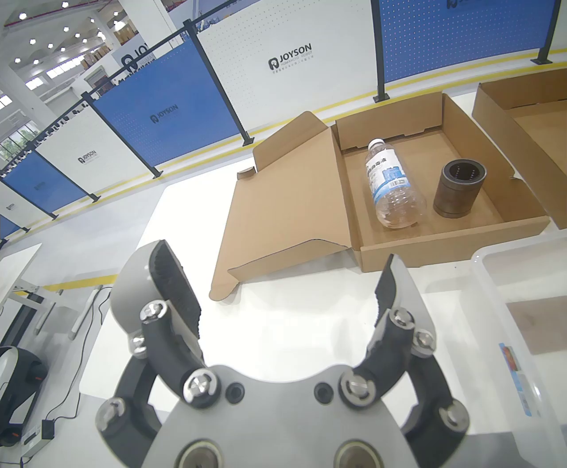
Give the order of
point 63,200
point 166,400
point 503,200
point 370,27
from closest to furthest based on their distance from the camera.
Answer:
1. point 503,200
2. point 166,400
3. point 370,27
4. point 63,200

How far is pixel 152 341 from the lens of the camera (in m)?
0.07

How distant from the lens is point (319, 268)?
0.34 metres

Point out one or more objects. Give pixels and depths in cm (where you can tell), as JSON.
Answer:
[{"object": "clear plastic bottle", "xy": [390, 185]}, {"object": "upright dark metal cylinder", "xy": [459, 187], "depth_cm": 26.3}]

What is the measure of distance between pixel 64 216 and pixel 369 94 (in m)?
5.31

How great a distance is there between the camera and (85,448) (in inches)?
46.75

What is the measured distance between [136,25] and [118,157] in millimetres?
1636

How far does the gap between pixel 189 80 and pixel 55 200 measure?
3.91 metres

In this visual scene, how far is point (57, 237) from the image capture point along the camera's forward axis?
3285 millimetres

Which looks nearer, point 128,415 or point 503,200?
point 128,415

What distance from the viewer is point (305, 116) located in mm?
441

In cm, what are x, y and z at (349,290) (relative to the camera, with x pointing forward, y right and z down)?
(30.8, 10.3, 6.9)

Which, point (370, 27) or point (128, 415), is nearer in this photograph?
point (128, 415)

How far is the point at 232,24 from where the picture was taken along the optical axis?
167.1 centimetres

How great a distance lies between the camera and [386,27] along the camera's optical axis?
5.235ft

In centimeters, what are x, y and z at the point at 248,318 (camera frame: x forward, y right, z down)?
(34.0, -4.9, 12.2)

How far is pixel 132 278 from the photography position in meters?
0.10

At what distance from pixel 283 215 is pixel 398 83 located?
2417 millimetres
